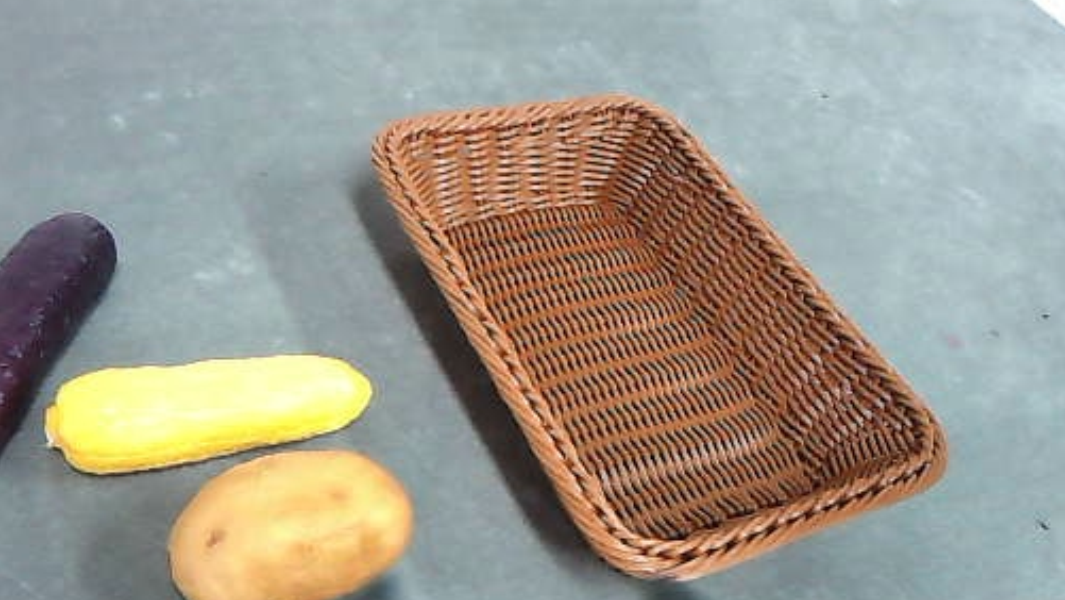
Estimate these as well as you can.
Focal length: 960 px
distant one of the basket at pixel <657, 337>, the corn at pixel <211, 413>: the basket
real length of the corn at pixel <211, 413>: 13.4 centimetres
breadth of the corn at pixel <211, 413>: 4.2 centimetres
the eggplant at pixel <15, 337> depth (from camera): 40.6 centimetres
